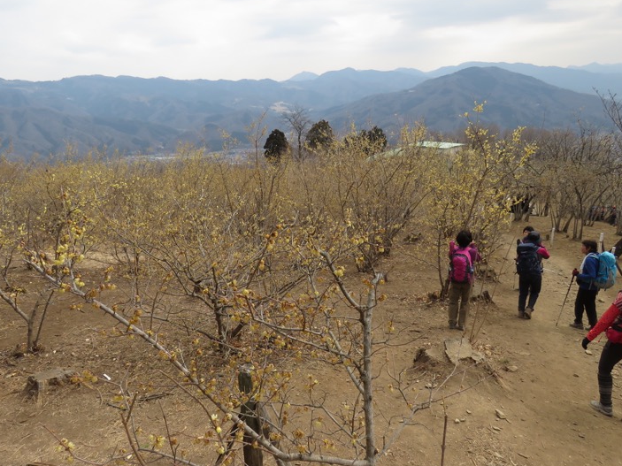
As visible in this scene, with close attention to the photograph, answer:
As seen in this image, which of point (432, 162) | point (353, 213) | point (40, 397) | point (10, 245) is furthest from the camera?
point (432, 162)

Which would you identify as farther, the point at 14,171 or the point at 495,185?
the point at 14,171

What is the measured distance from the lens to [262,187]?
1108 cm

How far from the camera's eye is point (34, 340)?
7068mm

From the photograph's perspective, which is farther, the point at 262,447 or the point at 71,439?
the point at 71,439

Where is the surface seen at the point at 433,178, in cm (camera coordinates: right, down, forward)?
(377, -168, 1129)

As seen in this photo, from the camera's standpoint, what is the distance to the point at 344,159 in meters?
12.0

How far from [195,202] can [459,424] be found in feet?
23.0

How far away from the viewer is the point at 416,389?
17.0 ft

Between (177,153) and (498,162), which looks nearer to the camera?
(498,162)

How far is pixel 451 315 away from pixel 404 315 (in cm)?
123

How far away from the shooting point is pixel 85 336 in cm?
767

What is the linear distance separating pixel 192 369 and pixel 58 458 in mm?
3206

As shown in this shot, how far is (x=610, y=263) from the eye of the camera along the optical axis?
623cm

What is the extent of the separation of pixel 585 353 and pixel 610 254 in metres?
1.77

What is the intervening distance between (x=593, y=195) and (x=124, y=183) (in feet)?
69.1

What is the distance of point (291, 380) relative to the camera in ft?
18.6

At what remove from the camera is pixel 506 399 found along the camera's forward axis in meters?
5.09

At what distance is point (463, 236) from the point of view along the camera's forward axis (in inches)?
249

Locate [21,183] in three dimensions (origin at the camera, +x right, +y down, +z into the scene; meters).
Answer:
(-13.22, -2.25, 17.15)

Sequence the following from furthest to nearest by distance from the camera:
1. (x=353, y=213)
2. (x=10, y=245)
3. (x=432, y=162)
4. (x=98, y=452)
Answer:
1. (x=432, y=162)
2. (x=353, y=213)
3. (x=10, y=245)
4. (x=98, y=452)

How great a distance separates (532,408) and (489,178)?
5.46 metres

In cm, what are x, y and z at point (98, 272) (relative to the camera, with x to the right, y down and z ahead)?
(-703, 133, 1228)
